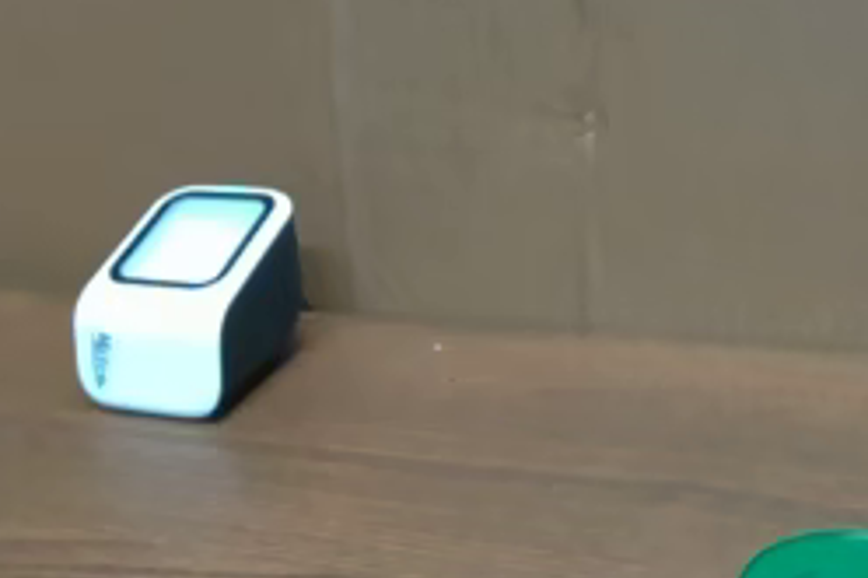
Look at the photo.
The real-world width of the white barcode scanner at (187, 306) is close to 12 cm.
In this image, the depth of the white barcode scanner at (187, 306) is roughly 57 cm.
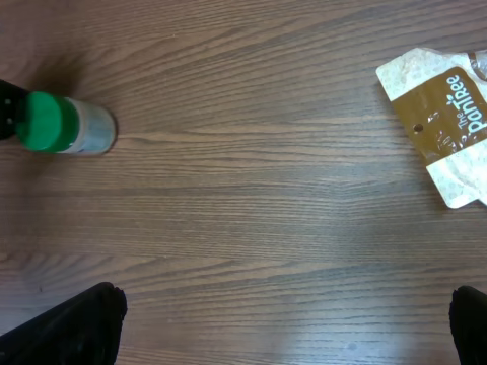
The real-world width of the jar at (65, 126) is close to 7 cm.
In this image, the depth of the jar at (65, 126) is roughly 38 cm.
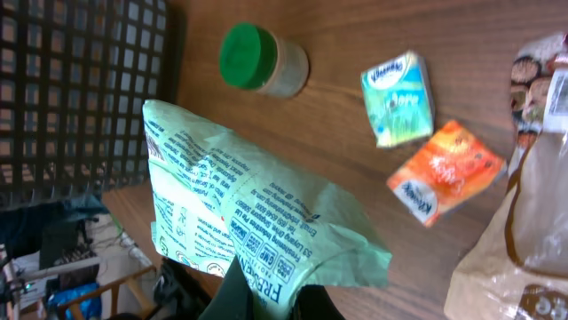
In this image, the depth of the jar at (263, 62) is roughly 28 cm.
